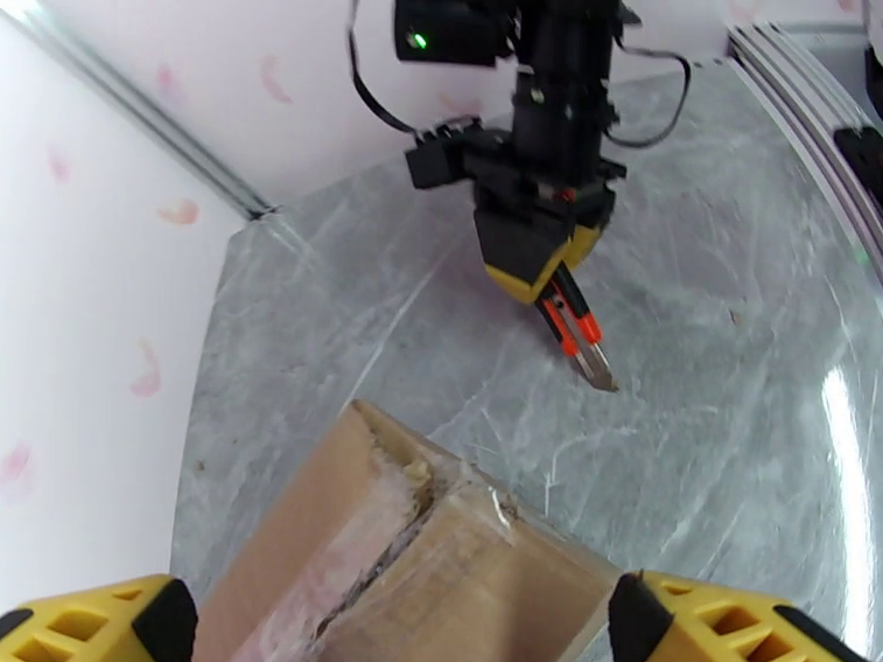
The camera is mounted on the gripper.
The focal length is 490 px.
if the hand moves 3.1 cm straight ahead, does it still fall short of the tape-sealed brown cardboard box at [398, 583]
yes

Left/right offset of the tape-sealed brown cardboard box with respect to the end effector? (in centimetres)
0.4 cm to the left

